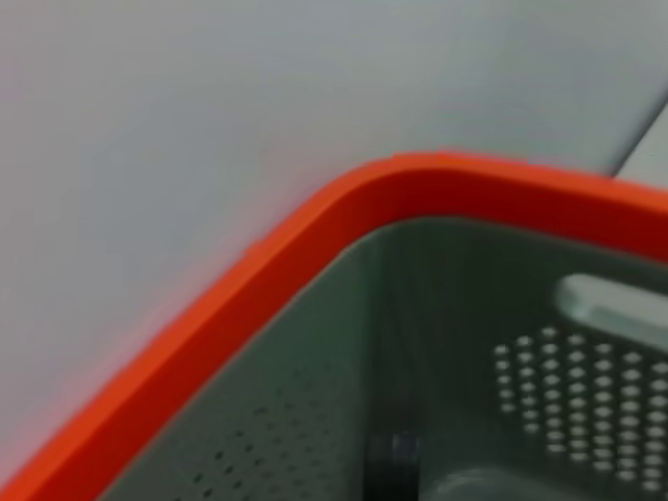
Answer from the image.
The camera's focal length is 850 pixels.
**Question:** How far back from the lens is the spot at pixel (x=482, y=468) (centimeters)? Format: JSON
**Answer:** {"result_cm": 40.6}

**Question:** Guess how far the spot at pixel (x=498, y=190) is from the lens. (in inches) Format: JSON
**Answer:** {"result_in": 11.1}

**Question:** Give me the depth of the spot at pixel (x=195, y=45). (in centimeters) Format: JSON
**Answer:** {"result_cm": 23.7}

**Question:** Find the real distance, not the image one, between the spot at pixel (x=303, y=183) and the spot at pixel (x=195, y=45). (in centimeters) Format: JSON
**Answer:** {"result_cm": 7.1}

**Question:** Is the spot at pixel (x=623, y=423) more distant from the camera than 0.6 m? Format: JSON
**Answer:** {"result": false}

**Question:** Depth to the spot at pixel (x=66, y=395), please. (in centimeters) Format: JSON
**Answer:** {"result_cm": 24.3}

